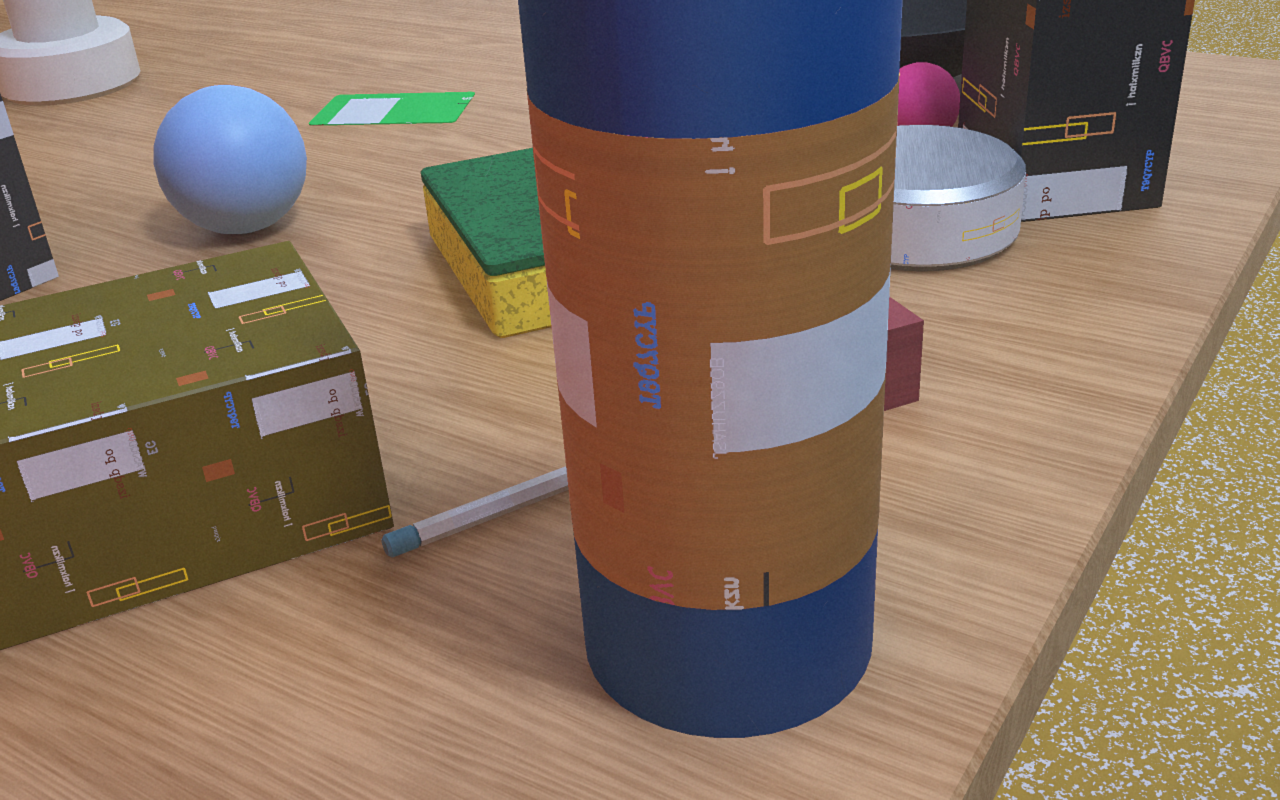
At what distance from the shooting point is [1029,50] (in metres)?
0.52

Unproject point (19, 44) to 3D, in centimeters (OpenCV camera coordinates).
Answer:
(-38.0, -21.7, 78.6)

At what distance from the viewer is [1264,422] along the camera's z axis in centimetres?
152.7

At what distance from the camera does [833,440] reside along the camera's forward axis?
274mm

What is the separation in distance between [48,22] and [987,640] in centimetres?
70.0

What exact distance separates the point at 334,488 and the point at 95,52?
536 mm

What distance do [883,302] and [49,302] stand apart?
10.39 inches

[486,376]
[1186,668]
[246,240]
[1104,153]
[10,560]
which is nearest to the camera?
[10,560]

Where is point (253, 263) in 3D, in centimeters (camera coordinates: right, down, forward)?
(-12.4, -4.4, 41.2)

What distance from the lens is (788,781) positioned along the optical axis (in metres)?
0.30

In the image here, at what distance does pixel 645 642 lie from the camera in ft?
0.99

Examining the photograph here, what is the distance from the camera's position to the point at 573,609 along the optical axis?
0.35 m

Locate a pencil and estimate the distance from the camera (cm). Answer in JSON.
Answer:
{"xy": [474, 513], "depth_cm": 38.5}

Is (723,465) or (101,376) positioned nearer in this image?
(723,465)

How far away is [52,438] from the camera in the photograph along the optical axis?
331mm

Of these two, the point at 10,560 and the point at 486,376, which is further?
the point at 486,376

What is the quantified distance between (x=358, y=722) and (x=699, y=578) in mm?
100

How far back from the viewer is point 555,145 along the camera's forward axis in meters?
0.25

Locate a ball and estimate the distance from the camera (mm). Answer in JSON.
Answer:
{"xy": [927, 96], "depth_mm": 620}
